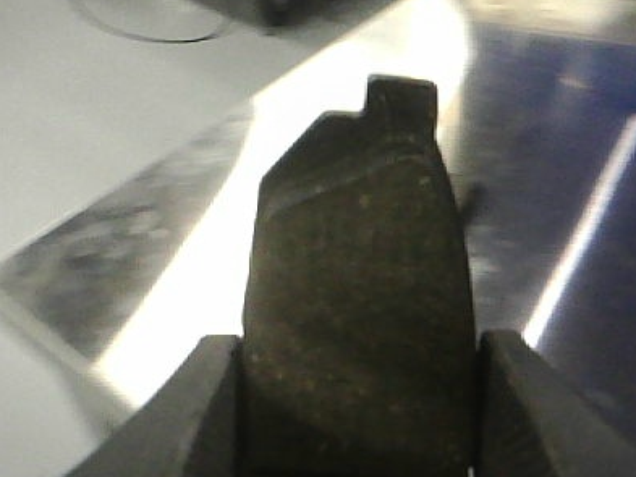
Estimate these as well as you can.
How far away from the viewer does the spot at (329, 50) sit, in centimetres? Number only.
61.2
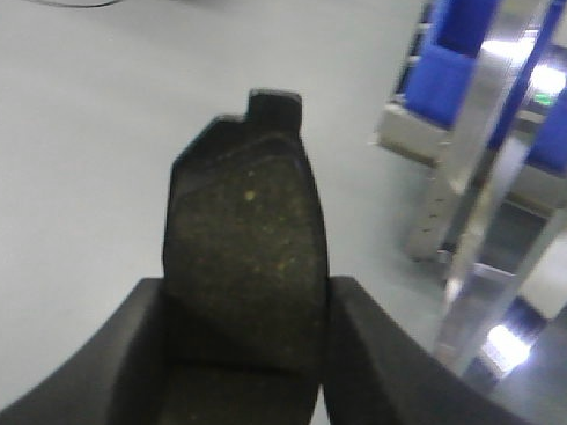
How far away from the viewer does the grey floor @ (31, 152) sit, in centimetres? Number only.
145.2
